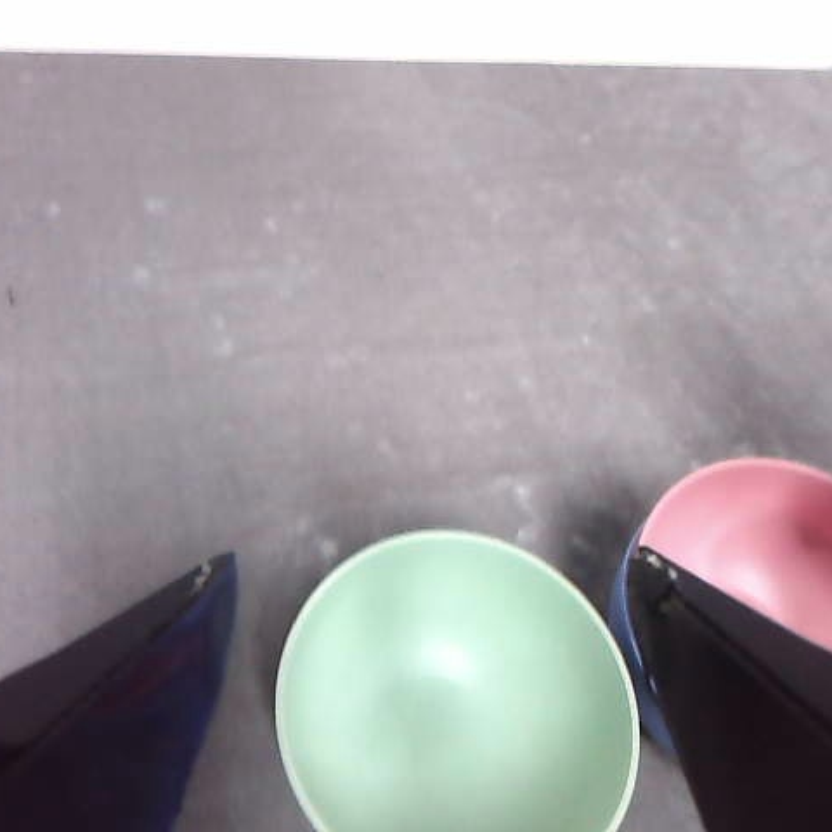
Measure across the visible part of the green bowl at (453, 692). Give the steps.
True size ≈ 15.2 cm
Opposite edges: (278, 681), (628, 681)
Apparent size = 628 − 278 = 350 px
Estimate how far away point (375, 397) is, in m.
0.51
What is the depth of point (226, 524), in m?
0.43
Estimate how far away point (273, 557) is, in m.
0.42
